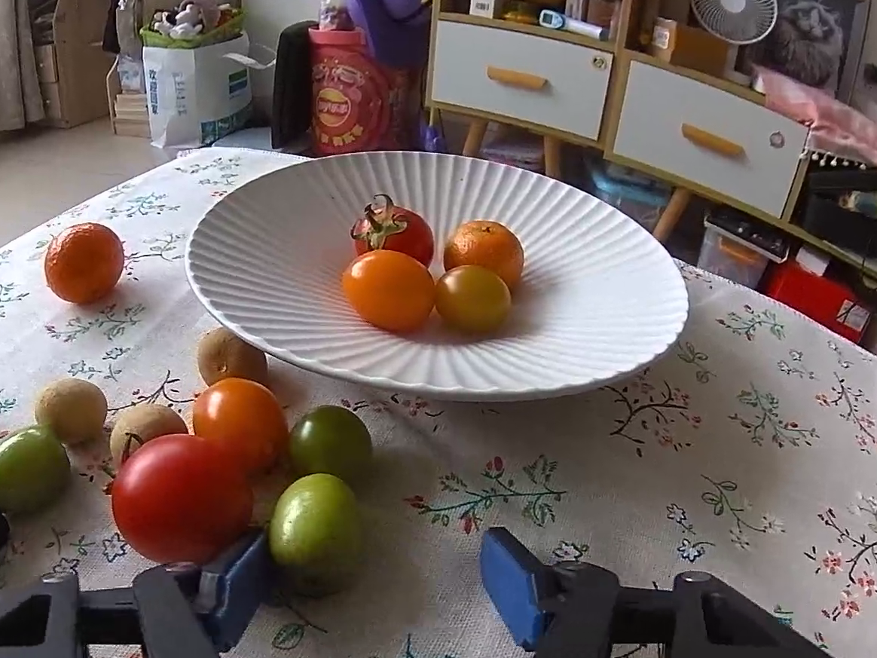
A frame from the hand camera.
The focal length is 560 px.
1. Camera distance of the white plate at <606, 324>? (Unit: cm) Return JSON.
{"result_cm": 20.6}
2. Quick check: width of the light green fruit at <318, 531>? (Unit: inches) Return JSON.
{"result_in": 1.0}
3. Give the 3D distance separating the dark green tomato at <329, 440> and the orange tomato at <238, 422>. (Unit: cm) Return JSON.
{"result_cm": 2.9}
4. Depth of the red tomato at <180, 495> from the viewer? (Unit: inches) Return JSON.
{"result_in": 5.5}
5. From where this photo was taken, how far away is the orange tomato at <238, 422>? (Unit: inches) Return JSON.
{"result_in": 6.6}
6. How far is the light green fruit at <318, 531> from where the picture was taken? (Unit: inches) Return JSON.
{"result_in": 5.5}
